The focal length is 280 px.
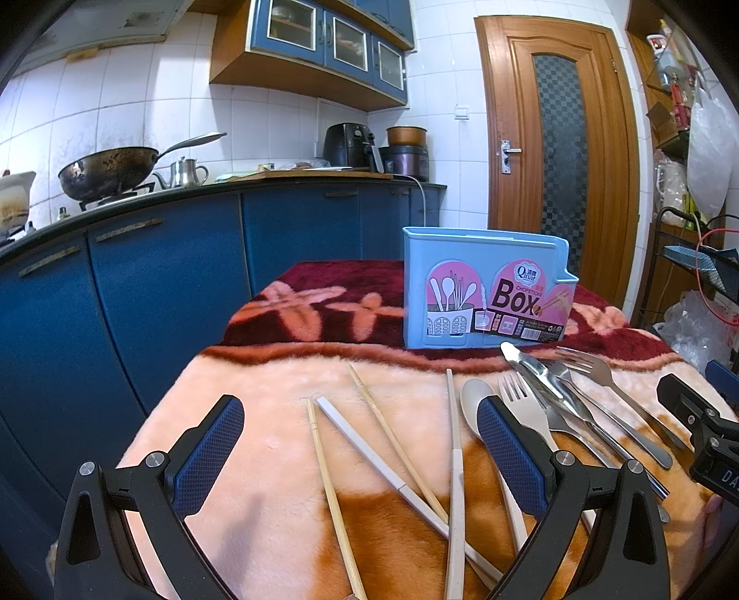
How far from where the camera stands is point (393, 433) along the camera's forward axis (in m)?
0.164

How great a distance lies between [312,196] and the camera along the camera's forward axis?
778 millimetres

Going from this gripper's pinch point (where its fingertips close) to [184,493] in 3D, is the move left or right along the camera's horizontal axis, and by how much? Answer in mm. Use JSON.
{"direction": "left", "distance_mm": 50}

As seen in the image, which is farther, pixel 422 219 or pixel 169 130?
pixel 422 219

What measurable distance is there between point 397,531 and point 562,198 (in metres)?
1.539

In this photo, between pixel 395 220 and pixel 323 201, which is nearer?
pixel 323 201

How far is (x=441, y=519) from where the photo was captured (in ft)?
0.359

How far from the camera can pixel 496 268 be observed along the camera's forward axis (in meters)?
0.229

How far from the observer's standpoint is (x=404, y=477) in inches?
5.42

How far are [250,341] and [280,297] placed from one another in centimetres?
11.0

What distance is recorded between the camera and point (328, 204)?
0.841m

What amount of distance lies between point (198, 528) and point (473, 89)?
1.841 meters

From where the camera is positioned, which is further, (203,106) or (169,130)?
(203,106)

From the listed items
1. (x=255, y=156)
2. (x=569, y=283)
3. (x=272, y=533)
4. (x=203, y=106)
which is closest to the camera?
(x=272, y=533)

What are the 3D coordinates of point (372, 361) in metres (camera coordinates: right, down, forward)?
(0.008, 0.039, 0.243)

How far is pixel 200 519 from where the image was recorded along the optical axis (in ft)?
0.342

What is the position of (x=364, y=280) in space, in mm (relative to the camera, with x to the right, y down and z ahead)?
(1, -55, 448)

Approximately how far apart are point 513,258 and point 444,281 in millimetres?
68

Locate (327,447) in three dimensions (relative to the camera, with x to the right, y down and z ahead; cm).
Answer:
(-2.2, 8.0, 15.9)

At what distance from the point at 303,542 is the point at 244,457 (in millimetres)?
67

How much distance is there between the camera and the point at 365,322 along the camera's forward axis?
31.5 cm

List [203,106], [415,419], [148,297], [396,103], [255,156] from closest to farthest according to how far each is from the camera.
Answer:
[415,419], [148,297], [203,106], [255,156], [396,103]

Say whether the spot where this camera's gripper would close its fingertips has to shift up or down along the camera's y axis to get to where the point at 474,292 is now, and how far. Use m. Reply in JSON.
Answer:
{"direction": "up", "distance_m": 0.056}

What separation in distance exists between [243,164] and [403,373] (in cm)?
119.9

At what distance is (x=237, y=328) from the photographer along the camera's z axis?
0.311 m

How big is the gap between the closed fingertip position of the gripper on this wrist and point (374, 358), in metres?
0.116

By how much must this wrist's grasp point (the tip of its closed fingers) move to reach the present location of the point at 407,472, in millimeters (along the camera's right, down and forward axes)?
(25, 52, 10)
